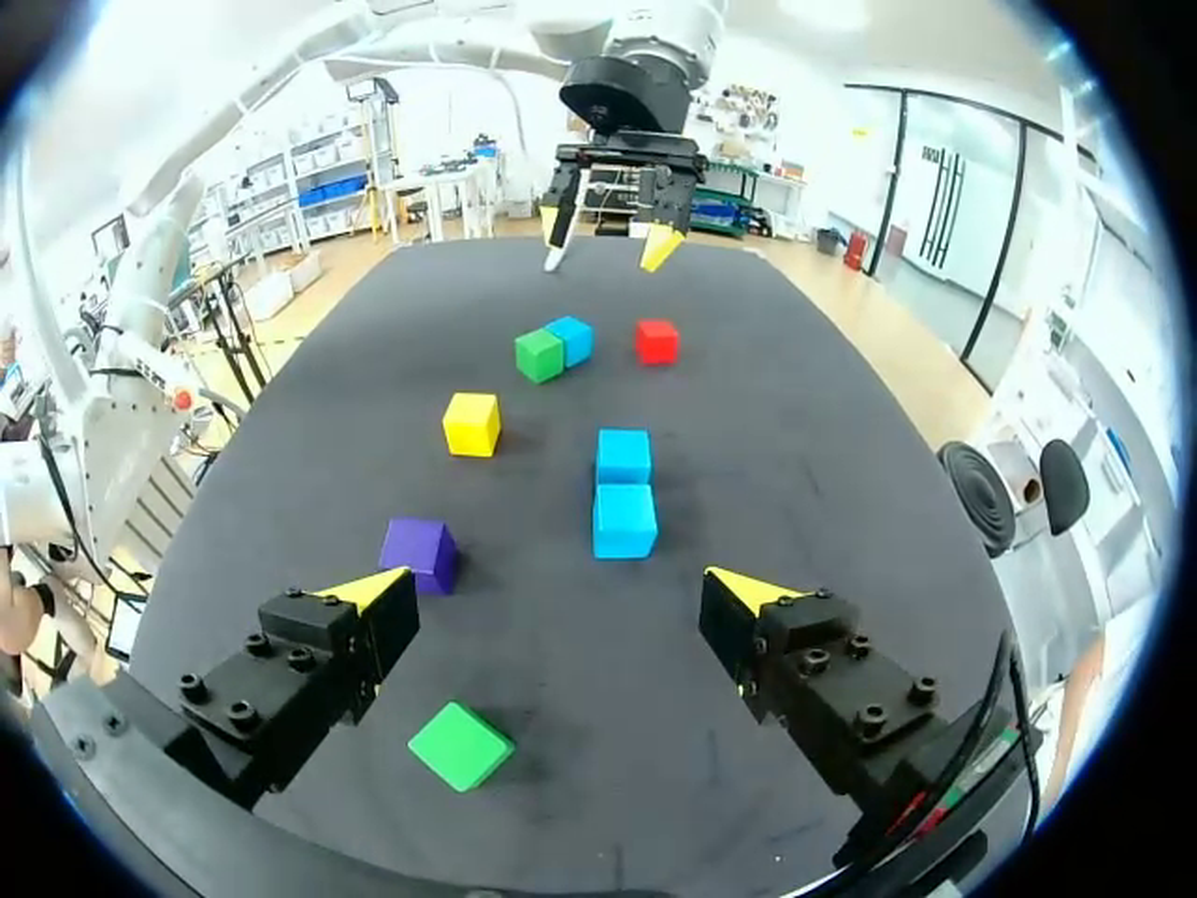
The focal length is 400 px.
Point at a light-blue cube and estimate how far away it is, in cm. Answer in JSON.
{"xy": [625, 513], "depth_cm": 19.8}
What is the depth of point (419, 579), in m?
0.18
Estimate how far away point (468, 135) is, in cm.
304.2
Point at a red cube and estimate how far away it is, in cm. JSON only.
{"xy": [655, 335], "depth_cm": 32.8}
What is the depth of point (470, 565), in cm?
20.5
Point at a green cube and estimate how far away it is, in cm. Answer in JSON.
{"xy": [537, 350], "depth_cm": 30.5}
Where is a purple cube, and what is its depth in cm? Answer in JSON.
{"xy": [418, 543], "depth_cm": 18.0}
